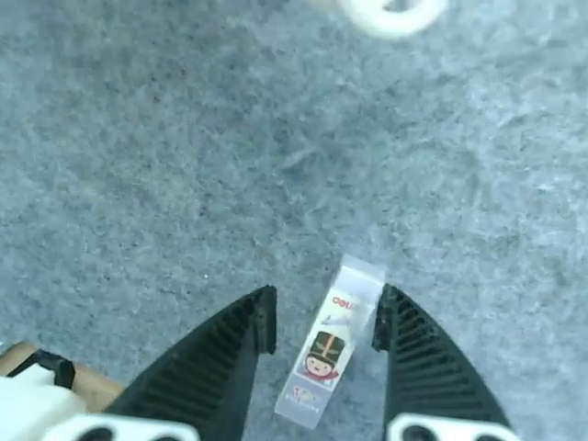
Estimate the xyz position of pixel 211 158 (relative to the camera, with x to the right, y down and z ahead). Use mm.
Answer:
(-34, -23, 151)

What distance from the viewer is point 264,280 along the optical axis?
0.156m

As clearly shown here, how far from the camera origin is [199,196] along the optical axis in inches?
6.09

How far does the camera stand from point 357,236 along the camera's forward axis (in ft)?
0.482

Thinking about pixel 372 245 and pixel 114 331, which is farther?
pixel 114 331

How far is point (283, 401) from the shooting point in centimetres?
14.7

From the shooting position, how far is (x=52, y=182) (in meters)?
0.164

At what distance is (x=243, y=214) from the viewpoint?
0.153m

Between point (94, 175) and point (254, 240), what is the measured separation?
0.068m

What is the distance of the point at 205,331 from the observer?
0.337 ft

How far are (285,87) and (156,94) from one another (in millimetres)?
48

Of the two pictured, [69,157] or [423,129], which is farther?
[69,157]

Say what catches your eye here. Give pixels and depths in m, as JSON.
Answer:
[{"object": "small wrapped eraser", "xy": [326, 359], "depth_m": 0.140}]

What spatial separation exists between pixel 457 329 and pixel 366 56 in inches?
3.89

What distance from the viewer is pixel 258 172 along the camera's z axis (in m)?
0.149

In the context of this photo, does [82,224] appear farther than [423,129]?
Yes

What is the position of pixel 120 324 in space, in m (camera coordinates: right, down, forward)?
(-0.075, 0.042, 0.170)

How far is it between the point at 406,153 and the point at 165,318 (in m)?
0.112
